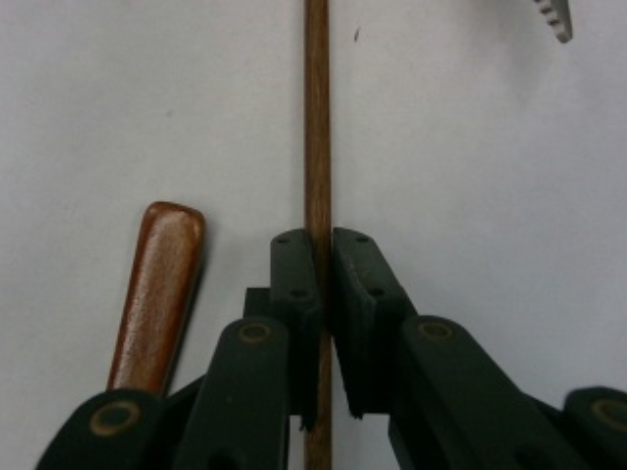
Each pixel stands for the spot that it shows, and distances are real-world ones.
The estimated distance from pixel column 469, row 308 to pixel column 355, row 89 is 6.6cm.
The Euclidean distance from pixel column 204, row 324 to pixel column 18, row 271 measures 5.1cm.
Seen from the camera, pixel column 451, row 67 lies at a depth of 11.6cm.
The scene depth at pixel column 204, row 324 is 11.0cm.
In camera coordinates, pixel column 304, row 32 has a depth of 11.2cm.
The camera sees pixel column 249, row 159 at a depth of 11.1cm.
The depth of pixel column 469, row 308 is 11.6cm.
